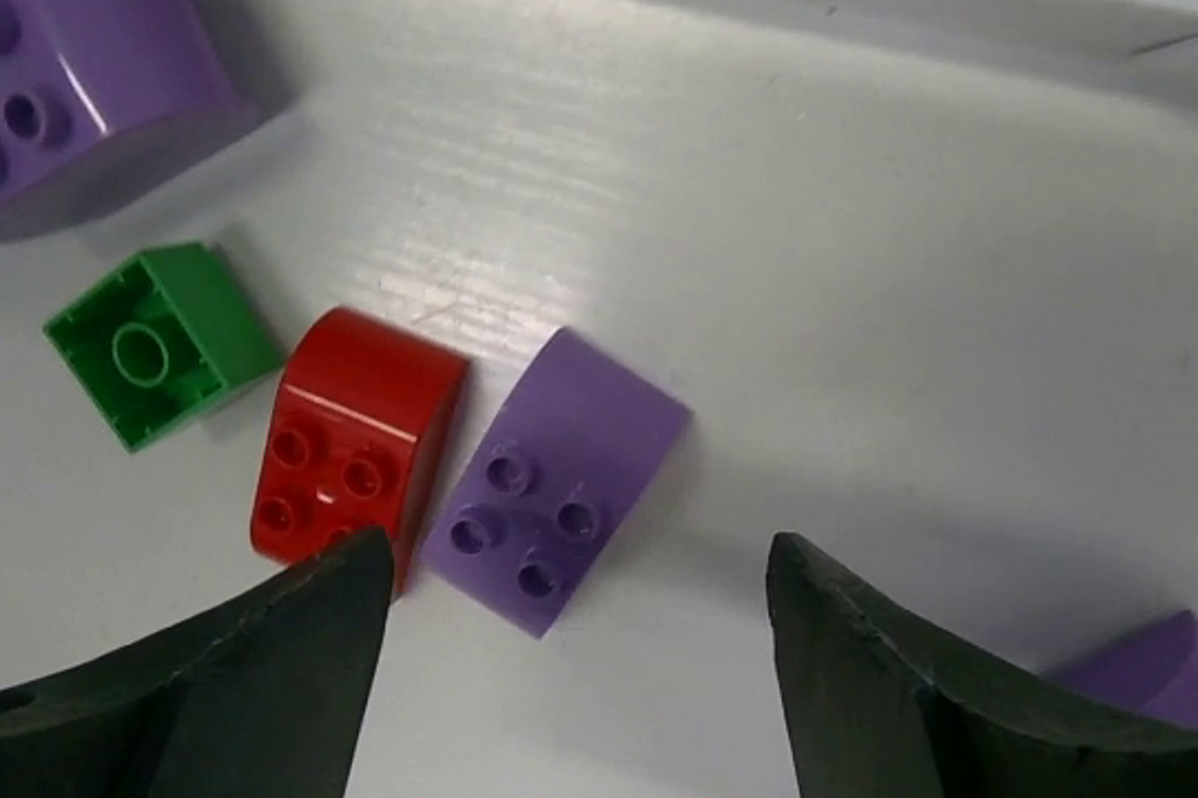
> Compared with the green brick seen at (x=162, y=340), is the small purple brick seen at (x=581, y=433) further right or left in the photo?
right
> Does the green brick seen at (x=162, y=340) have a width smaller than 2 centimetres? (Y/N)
N
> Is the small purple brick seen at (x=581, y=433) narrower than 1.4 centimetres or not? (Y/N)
N
